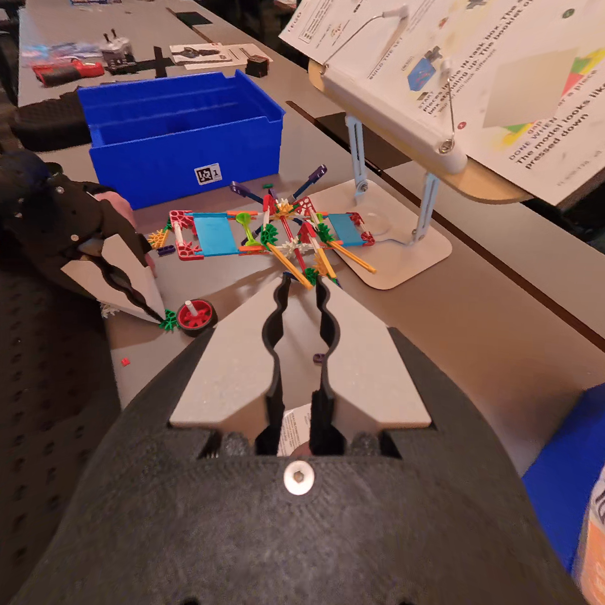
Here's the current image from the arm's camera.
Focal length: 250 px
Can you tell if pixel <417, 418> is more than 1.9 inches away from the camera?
yes

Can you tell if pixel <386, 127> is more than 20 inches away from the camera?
no

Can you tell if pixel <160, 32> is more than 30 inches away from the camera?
yes

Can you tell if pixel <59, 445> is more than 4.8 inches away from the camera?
yes

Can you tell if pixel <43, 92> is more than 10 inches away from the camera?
yes

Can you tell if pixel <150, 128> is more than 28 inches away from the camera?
no

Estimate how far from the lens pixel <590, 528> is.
about 4.7 inches

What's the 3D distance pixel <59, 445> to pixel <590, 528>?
about 14.1 inches

